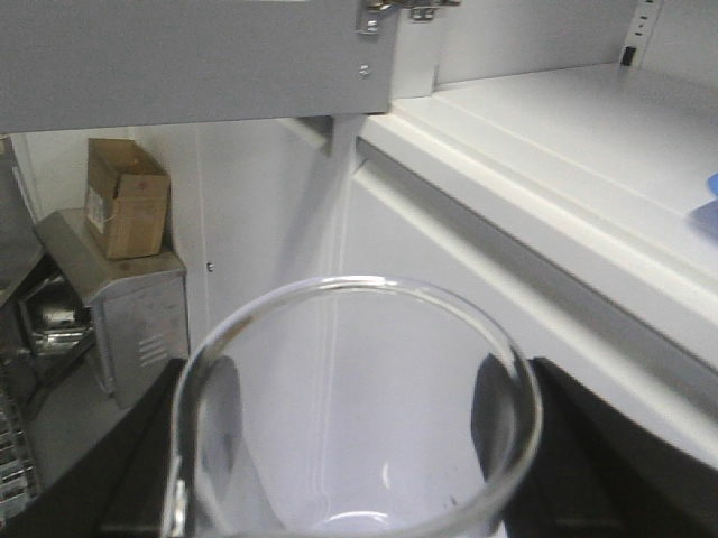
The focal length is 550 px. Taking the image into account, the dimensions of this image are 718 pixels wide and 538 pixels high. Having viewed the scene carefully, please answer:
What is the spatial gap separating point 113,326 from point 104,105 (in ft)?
3.232

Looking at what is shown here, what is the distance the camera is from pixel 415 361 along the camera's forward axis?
0.440 ft

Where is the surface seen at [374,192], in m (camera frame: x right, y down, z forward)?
(0.018, -0.058, 0.551)

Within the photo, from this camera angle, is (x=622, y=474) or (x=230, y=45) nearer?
(x=622, y=474)

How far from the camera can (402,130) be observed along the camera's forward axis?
19.72 inches

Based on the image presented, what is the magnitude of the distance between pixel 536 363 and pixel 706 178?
0.433 m

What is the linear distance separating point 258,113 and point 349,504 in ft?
1.246

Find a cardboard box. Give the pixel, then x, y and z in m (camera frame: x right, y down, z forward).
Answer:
(125, 192), at (-0.497, -0.124, 1.195)

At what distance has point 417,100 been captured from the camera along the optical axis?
54.7 centimetres

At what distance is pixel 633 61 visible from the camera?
0.762 meters

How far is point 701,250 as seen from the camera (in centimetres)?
34.8

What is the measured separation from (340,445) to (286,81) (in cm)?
33.8

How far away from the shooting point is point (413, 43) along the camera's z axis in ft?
1.665

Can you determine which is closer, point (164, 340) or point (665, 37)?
point (665, 37)

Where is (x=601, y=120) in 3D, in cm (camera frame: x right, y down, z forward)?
(24.5, -13.0, 55.6)

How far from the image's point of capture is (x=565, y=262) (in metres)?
0.376

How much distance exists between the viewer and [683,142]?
524 mm

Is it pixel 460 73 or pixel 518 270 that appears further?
pixel 460 73
